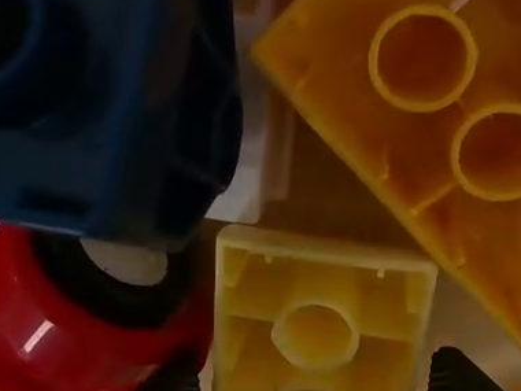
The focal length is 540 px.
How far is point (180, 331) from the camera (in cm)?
9.0
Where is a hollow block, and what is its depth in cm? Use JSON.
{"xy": [29, 100], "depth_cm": 4.8}
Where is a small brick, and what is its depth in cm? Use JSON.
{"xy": [316, 380], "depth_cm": 8.8}
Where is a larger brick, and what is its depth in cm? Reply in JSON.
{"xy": [494, 135], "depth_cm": 7.5}
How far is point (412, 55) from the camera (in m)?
0.072
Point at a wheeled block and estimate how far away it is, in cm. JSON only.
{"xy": [70, 298], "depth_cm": 8.0}
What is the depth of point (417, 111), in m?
0.069
